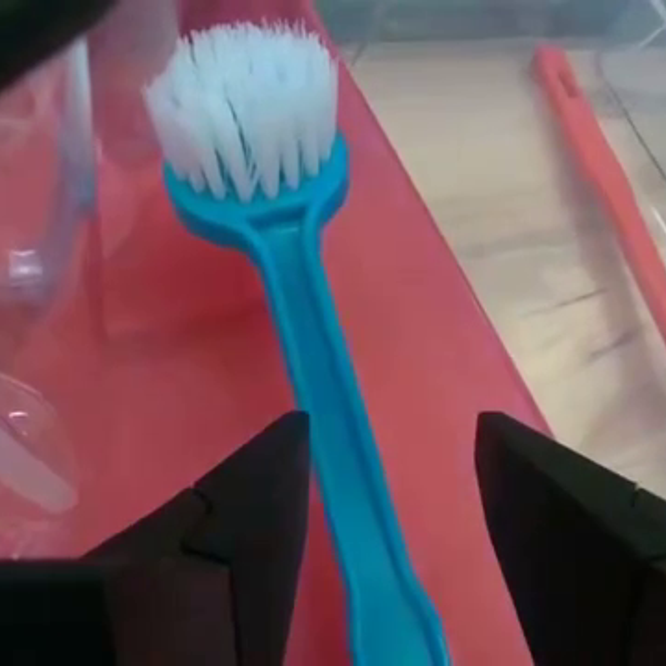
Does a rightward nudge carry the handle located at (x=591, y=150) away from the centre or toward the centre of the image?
away from the centre
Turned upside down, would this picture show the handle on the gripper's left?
yes
